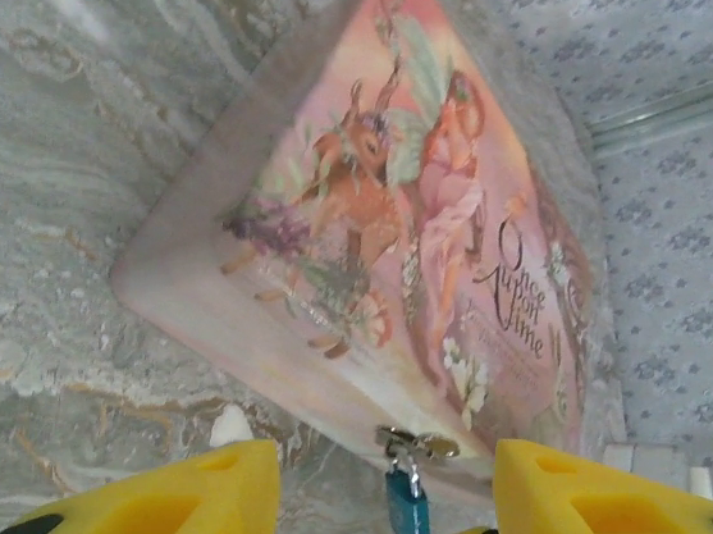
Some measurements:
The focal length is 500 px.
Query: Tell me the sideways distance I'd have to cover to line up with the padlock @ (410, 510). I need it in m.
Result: right: 0.010 m
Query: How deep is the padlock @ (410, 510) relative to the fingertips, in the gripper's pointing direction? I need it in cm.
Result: roughly 7.0 cm
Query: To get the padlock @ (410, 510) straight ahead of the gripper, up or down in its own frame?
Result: down
